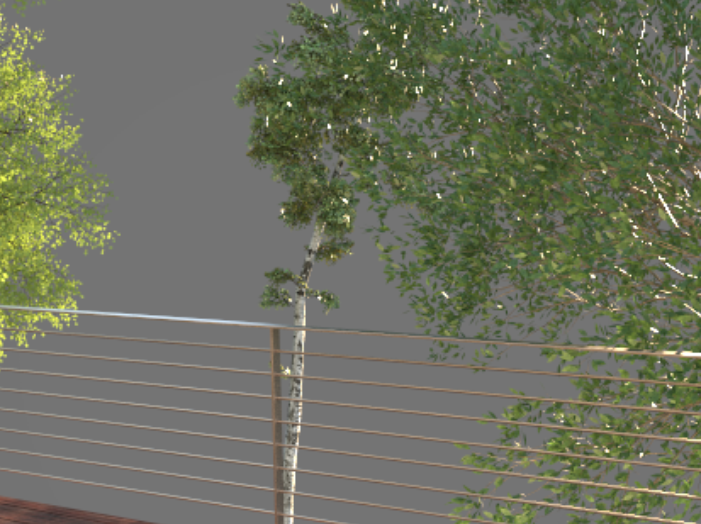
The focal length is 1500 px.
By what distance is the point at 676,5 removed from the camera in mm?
9580

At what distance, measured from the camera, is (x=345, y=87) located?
2498 centimetres

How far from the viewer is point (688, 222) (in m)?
11.1

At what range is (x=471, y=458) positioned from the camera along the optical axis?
9048 mm

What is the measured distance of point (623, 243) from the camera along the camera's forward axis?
6.99 m
